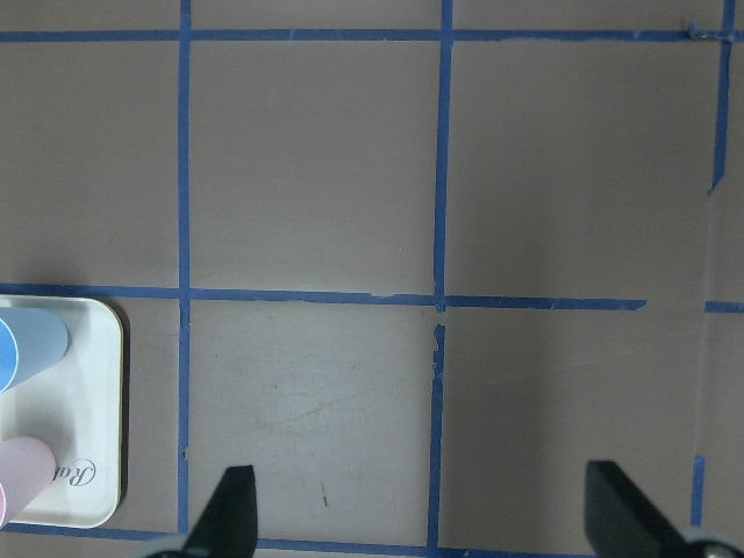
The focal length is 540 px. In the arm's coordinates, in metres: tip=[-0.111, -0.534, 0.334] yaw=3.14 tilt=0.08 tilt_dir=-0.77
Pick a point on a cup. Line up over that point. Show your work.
Cup: pixel (31, 334)
Spot straight below the gripper: (410, 324)
Offset right in the image ≈ -0.324 m
Offset up in the image ≈ 0.000 m
Image right, in the arm's axes = (cos(yaw), sin(yaw)) = (cos(3.14), sin(3.14)) = (-1.000, 0.002)
Image up, in the arm's axes = (-sin(yaw), cos(yaw)) = (-0.002, -1.000)
Move = offset right × image right + offset up × image up = -0.324 × (-1.000, 0.002) + 0.000 × (-0.002, -1.000) = (0.324, -0.001) m
Target = tip + move = (-0.111, -0.534) + (0.324, -0.001) = (0.213, -0.535) m
Length of the move = √(0.324² + (-0.001)²) = 0.324 m
Lined up already (within 0.02 m)? 0.324 ≥ 0.02, so no
